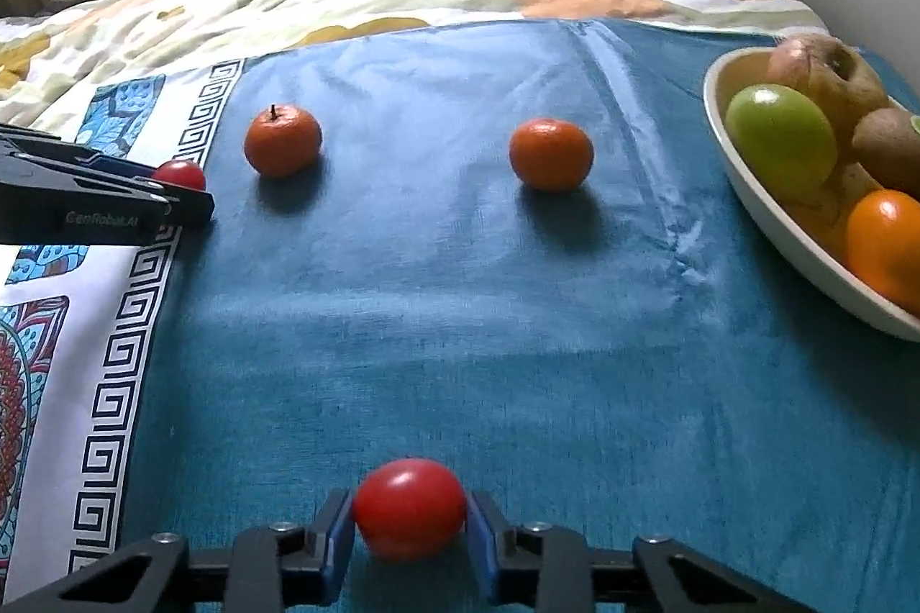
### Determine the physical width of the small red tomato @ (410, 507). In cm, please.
3.0 cm.

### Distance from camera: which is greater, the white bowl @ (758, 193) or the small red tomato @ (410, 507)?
The white bowl.

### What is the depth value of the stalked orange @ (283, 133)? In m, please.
0.236 m.

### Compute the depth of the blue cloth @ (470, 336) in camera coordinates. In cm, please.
20.1 cm.

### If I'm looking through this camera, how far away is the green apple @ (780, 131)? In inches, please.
6.7 in.

